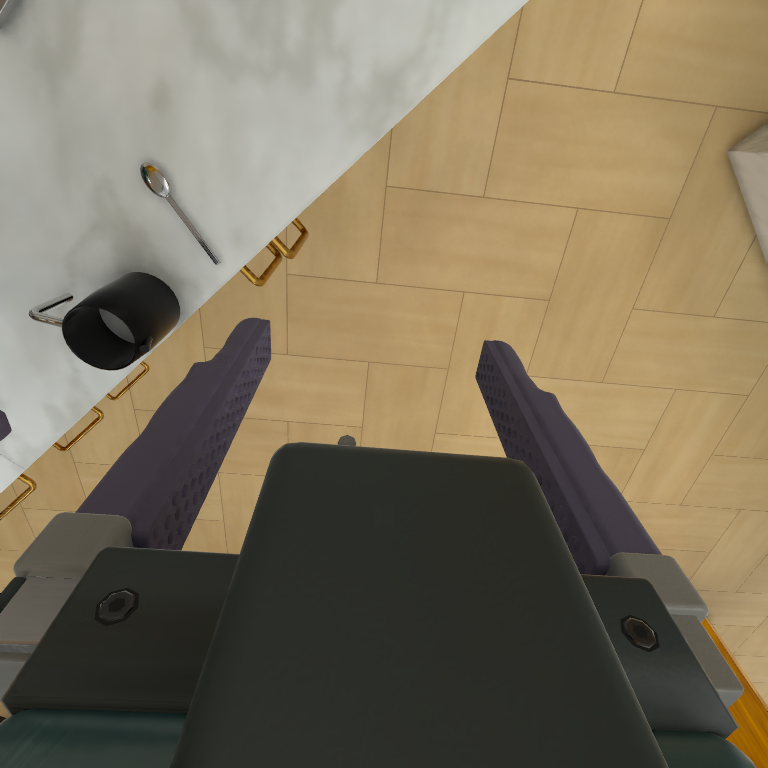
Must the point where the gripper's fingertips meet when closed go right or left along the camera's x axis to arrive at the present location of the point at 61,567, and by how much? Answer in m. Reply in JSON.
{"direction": "left", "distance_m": 0.046}

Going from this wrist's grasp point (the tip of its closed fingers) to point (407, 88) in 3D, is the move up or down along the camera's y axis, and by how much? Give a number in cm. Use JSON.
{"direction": "up", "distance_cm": 28.5}

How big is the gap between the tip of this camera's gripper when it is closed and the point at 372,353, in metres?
1.421

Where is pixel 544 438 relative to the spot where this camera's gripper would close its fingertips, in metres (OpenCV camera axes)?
(0.045, 0.028, -0.055)

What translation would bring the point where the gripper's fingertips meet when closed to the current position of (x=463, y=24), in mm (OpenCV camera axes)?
(79, -329, 243)

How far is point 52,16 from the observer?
15.92 inches

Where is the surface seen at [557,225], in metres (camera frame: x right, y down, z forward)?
(0.549, -0.502, 1.366)

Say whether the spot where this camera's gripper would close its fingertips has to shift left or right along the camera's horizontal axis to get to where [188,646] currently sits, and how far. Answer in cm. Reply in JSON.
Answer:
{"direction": "left", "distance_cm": 2.0}

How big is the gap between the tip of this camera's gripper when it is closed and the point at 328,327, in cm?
139.0

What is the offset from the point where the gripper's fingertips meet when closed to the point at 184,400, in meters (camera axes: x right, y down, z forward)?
(-0.048, 0.018, -0.059)

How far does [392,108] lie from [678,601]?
49.2 centimetres

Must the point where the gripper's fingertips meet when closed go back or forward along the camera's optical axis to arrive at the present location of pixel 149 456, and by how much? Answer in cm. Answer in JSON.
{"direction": "back", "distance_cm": 7.8}

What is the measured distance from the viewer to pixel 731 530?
2089 millimetres

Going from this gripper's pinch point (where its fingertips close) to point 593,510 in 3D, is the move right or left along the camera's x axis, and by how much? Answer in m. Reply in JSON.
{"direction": "right", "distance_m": 0.047}

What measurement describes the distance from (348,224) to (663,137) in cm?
94.9

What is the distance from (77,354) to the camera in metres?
0.466

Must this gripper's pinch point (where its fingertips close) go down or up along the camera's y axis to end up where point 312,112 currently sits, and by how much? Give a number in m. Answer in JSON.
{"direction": "up", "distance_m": 0.267}

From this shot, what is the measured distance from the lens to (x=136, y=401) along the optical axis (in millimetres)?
1678

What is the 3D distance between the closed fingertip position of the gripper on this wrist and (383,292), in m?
1.335

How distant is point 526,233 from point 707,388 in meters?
0.993
